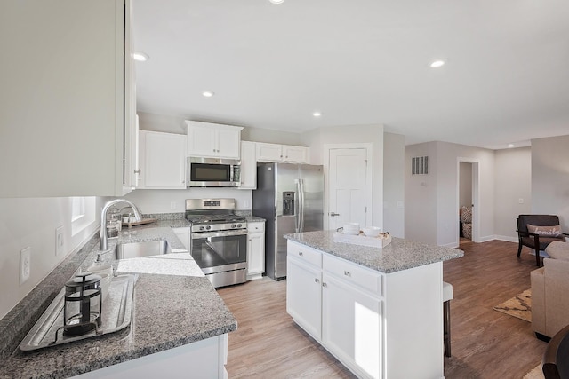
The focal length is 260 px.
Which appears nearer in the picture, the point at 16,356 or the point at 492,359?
the point at 16,356

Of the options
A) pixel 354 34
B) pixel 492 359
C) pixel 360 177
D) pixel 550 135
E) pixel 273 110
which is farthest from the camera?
pixel 550 135

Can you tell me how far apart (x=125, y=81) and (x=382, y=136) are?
405 centimetres

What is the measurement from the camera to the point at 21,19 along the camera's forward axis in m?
0.65

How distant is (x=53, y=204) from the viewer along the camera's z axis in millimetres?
1301

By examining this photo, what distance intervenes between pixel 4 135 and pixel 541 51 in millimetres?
3137

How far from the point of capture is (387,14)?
1.58 metres

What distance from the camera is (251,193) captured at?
443 centimetres

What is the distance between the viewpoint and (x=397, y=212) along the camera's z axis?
4832 mm

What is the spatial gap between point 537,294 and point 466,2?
2622 millimetres

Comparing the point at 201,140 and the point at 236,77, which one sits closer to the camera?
the point at 236,77

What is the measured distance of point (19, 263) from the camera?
3.10ft

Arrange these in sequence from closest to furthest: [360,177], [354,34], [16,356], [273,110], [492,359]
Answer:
[16,356]
[354,34]
[492,359]
[273,110]
[360,177]

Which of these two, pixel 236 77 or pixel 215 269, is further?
pixel 215 269

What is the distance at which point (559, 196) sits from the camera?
4.99 meters

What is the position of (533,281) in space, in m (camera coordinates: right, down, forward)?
(2.37, 0.88, 2.48)

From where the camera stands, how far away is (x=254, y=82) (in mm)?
2598

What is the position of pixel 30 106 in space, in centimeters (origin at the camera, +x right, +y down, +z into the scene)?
(-64, -21, 66)

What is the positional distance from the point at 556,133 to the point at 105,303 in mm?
7112

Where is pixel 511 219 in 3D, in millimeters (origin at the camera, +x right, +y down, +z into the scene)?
(5745, 764, 6594)

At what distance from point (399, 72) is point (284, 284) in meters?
2.98

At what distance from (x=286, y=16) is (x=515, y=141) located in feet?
21.0

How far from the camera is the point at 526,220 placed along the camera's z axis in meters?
5.01
